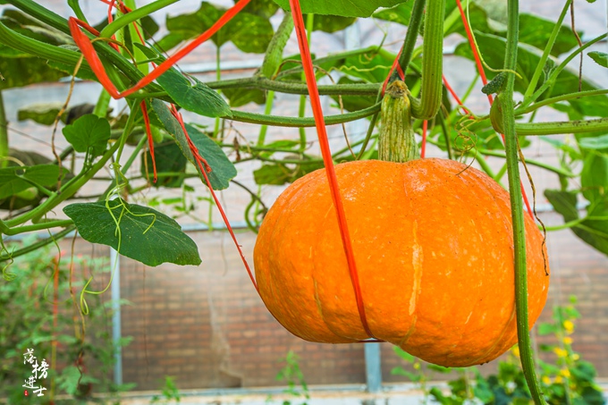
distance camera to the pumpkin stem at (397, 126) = 88.9 cm
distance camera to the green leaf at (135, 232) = 82.4 cm
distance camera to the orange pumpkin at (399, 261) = 77.5 cm
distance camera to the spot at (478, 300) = 78.1 cm
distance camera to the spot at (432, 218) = 79.7 cm
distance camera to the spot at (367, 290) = 77.5 cm
